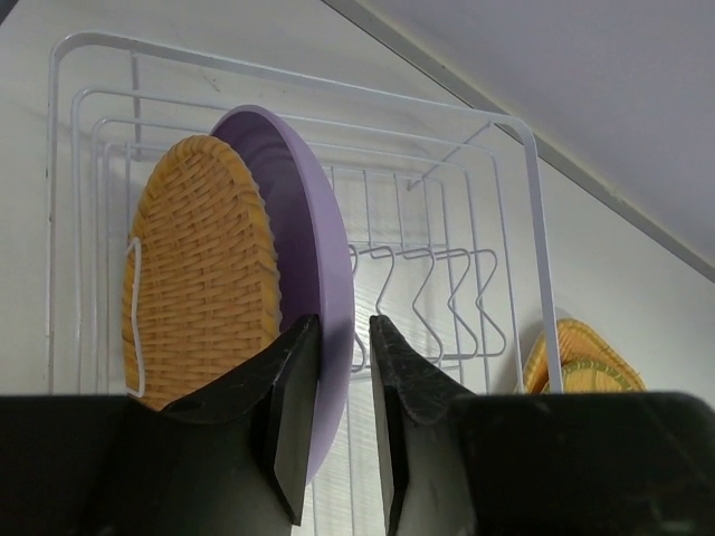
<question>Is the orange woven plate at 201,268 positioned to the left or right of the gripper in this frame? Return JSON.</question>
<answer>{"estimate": "left"}</answer>
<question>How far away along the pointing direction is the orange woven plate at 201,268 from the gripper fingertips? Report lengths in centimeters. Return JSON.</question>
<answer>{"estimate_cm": 5.2}</answer>
